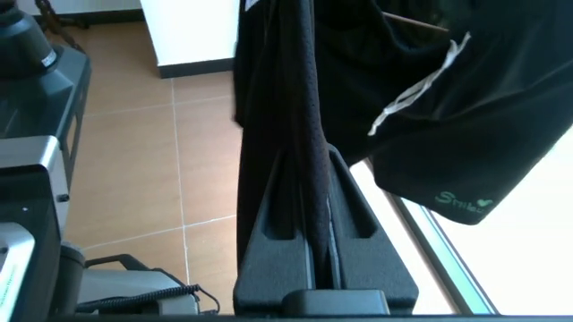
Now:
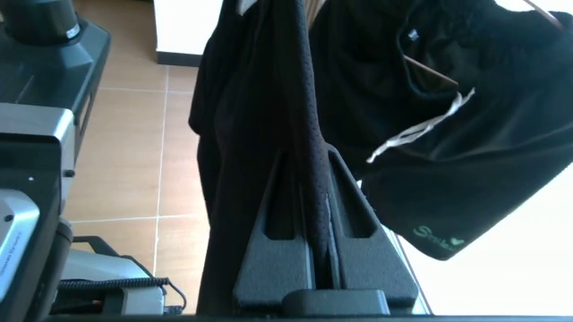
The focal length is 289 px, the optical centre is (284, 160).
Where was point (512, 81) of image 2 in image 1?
[511, 14]
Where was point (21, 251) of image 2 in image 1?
[21, 281]
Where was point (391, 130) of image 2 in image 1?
[386, 96]
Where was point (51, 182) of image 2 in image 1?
[44, 210]
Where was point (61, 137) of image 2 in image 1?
[47, 164]
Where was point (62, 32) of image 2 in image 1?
[38, 62]
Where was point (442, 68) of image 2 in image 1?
[430, 17]
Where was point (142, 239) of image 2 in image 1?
[172, 250]
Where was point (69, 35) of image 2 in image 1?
[45, 63]
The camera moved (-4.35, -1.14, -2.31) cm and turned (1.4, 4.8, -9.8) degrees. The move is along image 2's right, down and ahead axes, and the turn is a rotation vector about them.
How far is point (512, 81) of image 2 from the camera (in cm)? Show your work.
Match in image 1: (511, 14)
Lens distortion: small
With the camera's turn undone = (511, 14) rotated by (-1.4, -4.8, 9.8) degrees = (491, 67)
Shift in x = 491 − 512 = -21 px
Pixels from centre = 491 − 284 = 207 px
Depth = (focal length × move right − pixels from centre × move ahead) ÷ shift = (289 × (-4.35) − 207 × (-2.31)) ÷ (-21) = (-1257.15 − (-478.17)) ÷ (-21) = -778.98 ÷ (-21) = 37.1 cm
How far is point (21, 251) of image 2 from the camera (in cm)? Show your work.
Match in image 1: (21, 281)
Lens distortion: small
With the camera's turn undone = (21, 281) rotated by (-1.4, -4.8, 9.8) degrees = (-50, 247)
Shift in x = -50 − 21 = -71 px
Pixels from centre = -50 − 284 = -334 px
Depth = (focal length × move right − pixels from centre × move ahead) ÷ shift = (289 × (-4.35) − (-334) × (-2.31)) ÷ (-71) = (-1257.15 − 771.54) ÷ (-71) = -2028.69 ÷ (-71) = 28.6 cm
